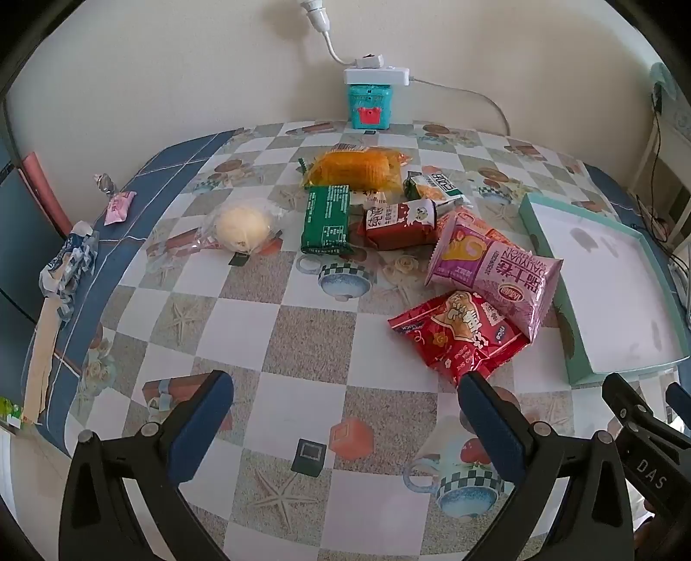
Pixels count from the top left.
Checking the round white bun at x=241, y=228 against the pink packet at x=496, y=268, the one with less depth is the pink packet.
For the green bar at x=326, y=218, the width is 0.04 metres.
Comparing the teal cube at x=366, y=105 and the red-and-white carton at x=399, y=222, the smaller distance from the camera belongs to the red-and-white carton.
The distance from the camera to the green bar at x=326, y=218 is 0.24 metres.
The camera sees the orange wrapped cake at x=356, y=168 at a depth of 0.26 metres.
